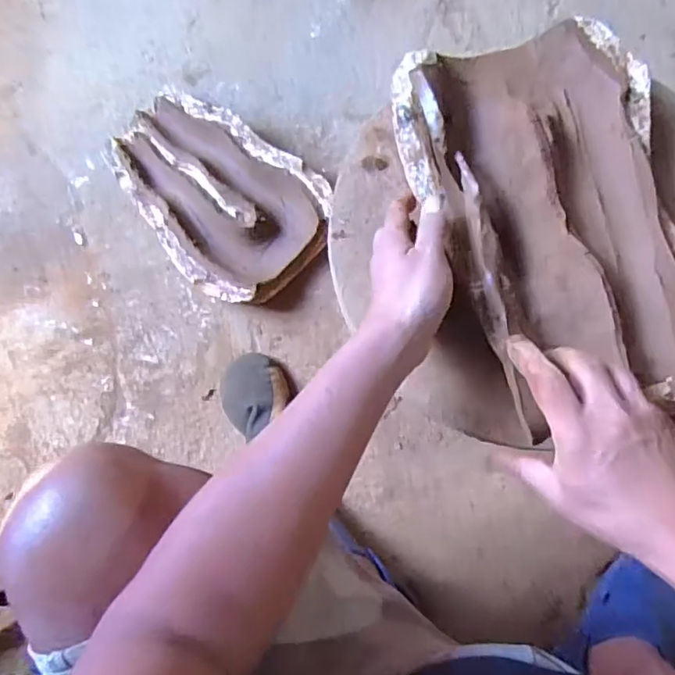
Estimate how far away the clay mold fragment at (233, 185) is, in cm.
81.0
